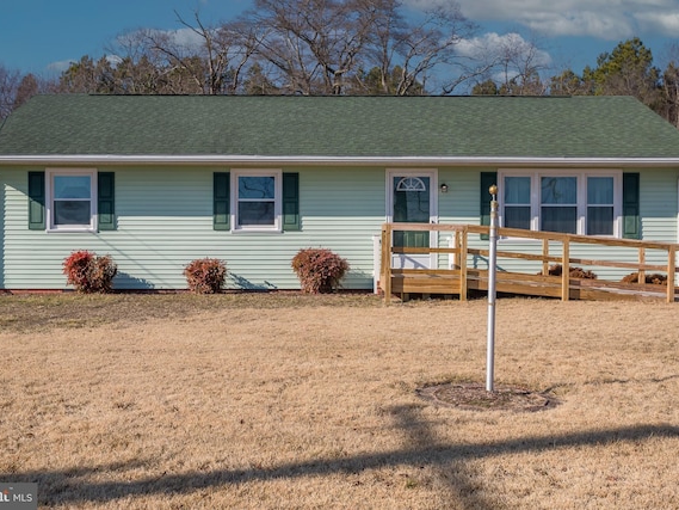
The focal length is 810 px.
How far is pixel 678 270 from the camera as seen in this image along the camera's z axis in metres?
14.1

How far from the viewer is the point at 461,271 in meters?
13.5

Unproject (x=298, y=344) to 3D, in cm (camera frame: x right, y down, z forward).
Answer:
(-45, 99, 899)

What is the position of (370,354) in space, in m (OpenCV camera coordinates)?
(0.32, 1.02, 8.42)

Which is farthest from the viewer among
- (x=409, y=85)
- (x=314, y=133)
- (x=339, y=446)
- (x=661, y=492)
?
(x=409, y=85)

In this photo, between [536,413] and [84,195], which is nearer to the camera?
[536,413]

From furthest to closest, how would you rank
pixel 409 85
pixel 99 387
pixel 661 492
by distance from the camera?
pixel 409 85
pixel 99 387
pixel 661 492

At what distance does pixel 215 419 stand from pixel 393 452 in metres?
1.41

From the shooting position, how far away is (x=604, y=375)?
24.1ft

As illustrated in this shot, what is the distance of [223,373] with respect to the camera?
735cm

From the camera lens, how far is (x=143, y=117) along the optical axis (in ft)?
55.5

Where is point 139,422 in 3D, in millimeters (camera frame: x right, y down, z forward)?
(-1400, 1167, 5678)

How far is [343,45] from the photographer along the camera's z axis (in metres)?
36.2

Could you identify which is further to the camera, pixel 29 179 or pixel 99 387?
pixel 29 179

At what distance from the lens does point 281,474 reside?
15.2ft

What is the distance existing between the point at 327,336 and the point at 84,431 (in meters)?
4.49

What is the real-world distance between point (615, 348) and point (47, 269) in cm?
1071

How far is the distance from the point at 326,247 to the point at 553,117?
578 cm

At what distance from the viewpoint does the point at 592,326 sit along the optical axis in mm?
10512

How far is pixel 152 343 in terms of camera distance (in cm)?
910

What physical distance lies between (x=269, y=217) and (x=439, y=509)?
1166 cm

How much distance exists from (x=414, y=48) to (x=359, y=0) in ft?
10.7

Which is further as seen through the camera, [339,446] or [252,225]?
[252,225]
